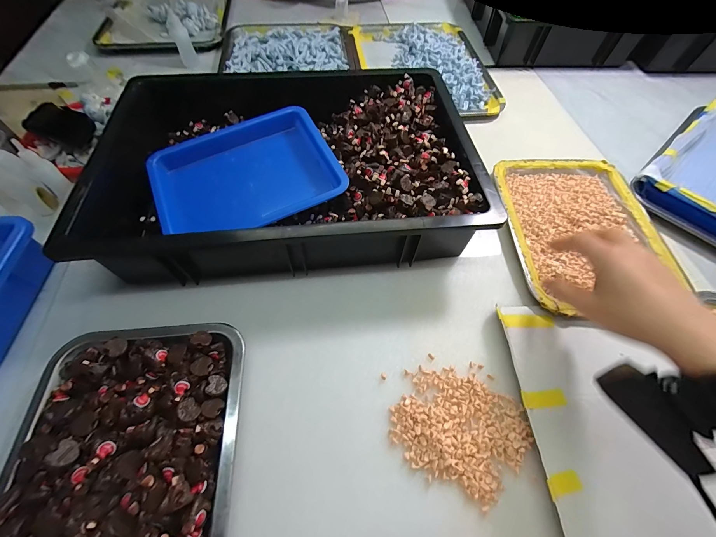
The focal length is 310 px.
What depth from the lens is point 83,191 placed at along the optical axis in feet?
1.043

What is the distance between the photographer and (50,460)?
0.225 m

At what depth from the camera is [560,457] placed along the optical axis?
280 mm

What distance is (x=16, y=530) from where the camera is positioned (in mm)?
221

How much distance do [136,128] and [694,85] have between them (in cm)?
103.6

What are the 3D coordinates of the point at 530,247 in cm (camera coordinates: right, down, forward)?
(22.7, -2.7, 40.5)

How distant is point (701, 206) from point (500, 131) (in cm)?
30.3

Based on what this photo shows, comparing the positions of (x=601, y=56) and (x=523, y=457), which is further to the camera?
(x=601, y=56)

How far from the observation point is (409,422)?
0.950 feet

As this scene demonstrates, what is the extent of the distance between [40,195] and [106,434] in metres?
0.350

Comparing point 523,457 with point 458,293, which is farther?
point 458,293

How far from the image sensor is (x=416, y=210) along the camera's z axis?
0.359 metres

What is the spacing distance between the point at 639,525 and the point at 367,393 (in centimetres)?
24.8

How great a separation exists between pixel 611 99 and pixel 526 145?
22.9 centimetres

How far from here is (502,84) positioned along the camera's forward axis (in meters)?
0.634

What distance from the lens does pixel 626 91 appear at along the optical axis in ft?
2.040

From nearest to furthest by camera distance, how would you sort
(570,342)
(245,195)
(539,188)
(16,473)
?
1. (16,473)
2. (570,342)
3. (245,195)
4. (539,188)

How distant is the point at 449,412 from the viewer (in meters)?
0.296

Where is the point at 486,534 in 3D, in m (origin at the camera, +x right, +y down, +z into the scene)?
(0.108, 0.222, 0.256)

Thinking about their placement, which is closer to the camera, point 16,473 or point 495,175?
point 16,473

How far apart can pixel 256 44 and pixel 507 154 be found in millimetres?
591

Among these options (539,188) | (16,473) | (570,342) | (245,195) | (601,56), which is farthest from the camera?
(601,56)

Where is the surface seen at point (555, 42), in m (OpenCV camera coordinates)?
(0.398, -0.455, 0.618)
